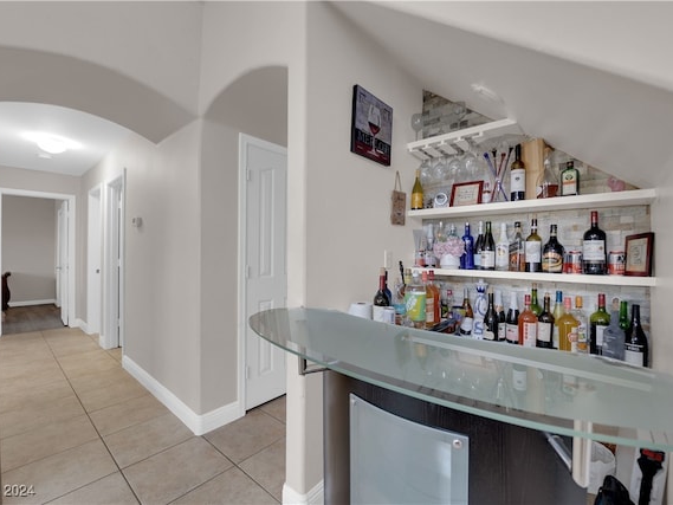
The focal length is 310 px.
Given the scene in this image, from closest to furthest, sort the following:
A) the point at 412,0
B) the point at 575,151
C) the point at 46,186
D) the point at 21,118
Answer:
the point at 412,0, the point at 575,151, the point at 21,118, the point at 46,186

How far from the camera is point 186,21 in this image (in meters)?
2.12

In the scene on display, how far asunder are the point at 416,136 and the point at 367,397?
1723 millimetres

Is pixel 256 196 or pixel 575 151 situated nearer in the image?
pixel 575 151

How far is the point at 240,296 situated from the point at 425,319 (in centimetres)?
145

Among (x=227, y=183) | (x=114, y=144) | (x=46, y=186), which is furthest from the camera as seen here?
(x=46, y=186)

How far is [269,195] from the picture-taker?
8.54 feet

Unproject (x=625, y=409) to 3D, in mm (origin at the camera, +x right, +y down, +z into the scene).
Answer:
(479, 261, 500)

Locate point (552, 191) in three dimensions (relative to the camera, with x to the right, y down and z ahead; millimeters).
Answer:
(1096, -311, 1539)

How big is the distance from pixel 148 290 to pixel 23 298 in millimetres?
6933

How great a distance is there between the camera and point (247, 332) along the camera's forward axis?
246cm

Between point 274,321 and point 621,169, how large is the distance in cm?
151

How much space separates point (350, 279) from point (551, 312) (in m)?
1.07

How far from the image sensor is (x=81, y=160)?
438 centimetres

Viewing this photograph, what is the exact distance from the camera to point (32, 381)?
3.11 meters

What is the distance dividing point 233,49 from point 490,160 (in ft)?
5.41

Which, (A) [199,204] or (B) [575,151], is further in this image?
(A) [199,204]

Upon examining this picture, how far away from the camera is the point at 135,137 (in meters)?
3.20

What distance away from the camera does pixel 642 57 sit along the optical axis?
0.66 meters

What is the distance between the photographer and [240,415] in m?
2.41

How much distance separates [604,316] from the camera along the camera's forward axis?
4.73ft

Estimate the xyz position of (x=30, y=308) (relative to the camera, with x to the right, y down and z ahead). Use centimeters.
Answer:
(-658, 120, 694)

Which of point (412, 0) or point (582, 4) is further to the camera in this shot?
point (412, 0)
